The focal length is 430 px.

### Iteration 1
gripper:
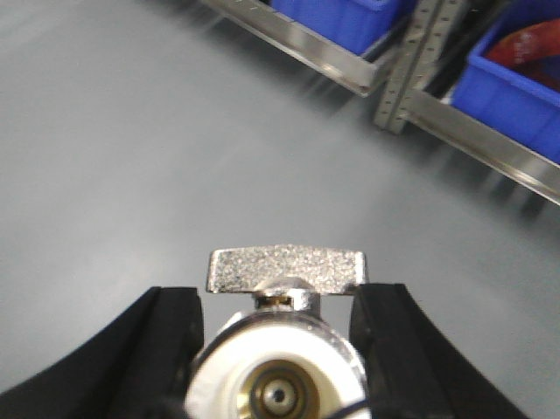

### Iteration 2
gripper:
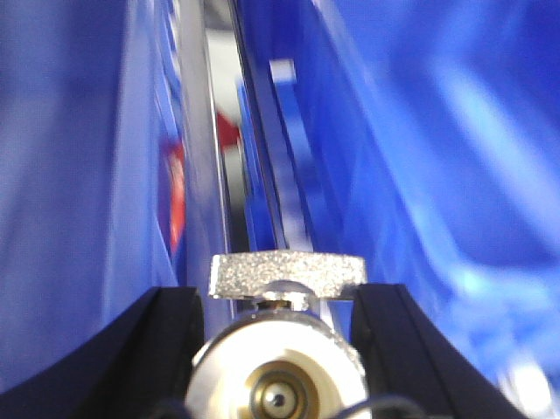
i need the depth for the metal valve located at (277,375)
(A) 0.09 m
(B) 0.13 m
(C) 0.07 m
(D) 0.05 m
(A) 0.09 m
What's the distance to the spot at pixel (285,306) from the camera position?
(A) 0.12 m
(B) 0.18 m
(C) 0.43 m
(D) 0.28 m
(A) 0.12 m
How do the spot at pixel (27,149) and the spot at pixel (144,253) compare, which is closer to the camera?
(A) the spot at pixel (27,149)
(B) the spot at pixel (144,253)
(B) the spot at pixel (144,253)
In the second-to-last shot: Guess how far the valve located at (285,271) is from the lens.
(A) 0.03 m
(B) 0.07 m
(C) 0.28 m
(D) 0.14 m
(D) 0.14 m
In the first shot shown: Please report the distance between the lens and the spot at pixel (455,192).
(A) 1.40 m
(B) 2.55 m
(A) 1.40 m
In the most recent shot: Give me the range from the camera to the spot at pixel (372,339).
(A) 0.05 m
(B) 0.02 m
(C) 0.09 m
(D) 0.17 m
(C) 0.09 m
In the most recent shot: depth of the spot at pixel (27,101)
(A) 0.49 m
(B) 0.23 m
(A) 0.49 m
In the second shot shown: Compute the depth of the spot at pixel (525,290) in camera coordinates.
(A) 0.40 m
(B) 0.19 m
(B) 0.19 m
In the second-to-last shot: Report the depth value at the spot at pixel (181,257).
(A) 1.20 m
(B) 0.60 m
(A) 1.20 m
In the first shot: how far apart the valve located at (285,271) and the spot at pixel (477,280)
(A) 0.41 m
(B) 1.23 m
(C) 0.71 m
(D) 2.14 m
(B) 1.23 m
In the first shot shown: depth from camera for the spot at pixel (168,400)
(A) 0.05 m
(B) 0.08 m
(B) 0.08 m
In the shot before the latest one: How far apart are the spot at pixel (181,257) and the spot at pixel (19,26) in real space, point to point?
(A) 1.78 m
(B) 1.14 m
(B) 1.14 m
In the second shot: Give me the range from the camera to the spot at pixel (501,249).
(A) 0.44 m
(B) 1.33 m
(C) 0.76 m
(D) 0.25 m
(A) 0.44 m
